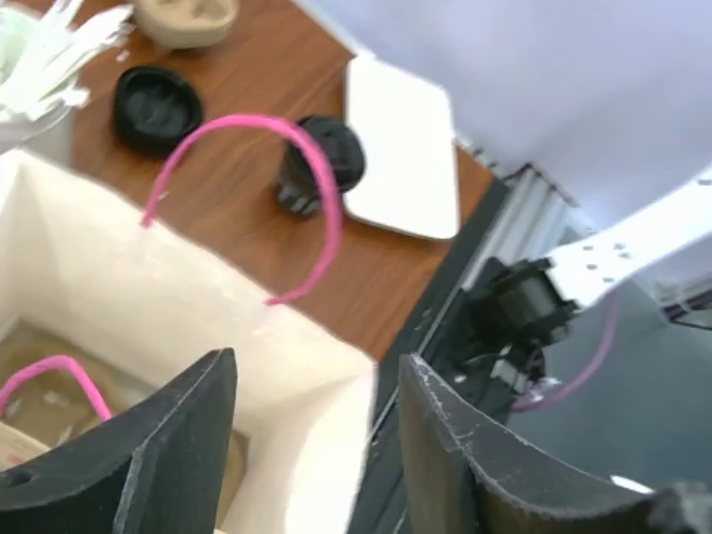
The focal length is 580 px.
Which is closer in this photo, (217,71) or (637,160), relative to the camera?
(217,71)

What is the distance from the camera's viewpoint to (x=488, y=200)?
80.8cm

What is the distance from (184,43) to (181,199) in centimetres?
17.6

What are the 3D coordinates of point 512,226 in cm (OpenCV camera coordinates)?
(21.7, -5.7, 80.5)

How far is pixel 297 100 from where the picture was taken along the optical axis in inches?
28.52

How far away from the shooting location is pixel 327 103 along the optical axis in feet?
2.44

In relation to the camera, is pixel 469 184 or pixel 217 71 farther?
pixel 469 184

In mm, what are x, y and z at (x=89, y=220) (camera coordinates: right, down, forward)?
(-141, -25, 302)

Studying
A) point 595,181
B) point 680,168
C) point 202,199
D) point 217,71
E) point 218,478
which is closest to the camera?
point 218,478

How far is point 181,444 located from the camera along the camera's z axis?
95mm

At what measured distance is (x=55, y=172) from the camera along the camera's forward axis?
0.920 ft

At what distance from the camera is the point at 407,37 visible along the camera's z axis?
32.61 inches

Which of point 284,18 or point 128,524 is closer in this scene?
point 128,524

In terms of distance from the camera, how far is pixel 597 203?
853 mm

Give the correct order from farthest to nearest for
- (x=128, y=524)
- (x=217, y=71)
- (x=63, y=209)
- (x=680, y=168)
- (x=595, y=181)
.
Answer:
(x=595, y=181) → (x=680, y=168) → (x=217, y=71) → (x=63, y=209) → (x=128, y=524)

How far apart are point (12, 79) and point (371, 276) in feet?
1.30

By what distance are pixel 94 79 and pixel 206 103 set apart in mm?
121

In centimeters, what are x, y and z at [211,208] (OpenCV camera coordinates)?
(-15.3, -6.2, 60.9)

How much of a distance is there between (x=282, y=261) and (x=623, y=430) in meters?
0.48

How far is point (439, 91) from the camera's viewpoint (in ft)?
2.65

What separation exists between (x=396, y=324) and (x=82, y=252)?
38.9 cm

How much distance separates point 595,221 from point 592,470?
37.2 cm

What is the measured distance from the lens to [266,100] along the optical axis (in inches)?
27.67
